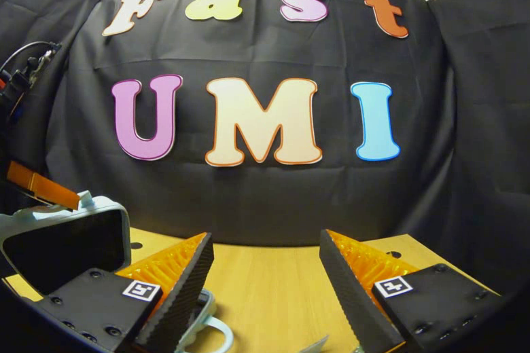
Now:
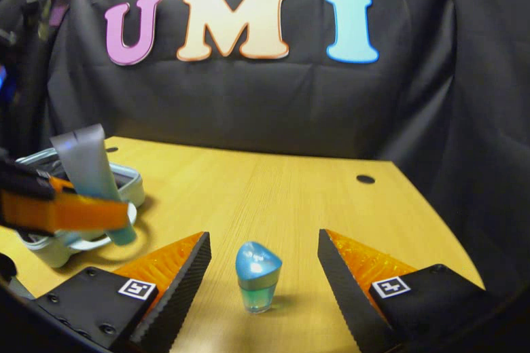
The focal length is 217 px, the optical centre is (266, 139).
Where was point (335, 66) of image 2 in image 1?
[364, 166]
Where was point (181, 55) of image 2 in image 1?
[210, 159]
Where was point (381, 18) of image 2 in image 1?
[400, 108]
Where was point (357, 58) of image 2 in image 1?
[382, 156]
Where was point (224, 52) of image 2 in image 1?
[258, 159]
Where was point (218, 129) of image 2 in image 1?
[252, 231]
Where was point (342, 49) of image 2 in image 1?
[369, 149]
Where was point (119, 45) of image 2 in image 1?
[133, 134]
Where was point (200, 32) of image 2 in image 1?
[231, 134]
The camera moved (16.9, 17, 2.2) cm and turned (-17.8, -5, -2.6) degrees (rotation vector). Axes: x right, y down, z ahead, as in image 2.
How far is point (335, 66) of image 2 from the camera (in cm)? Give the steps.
Same point in image 1: (364, 166)
Lens distortion: too large to triangulate
Estimated depth ≈ 62.5 cm
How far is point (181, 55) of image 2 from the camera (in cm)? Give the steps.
Same point in image 1: (210, 159)
Lens distortion: too large to triangulate
Estimated depth ≈ 64.3 cm
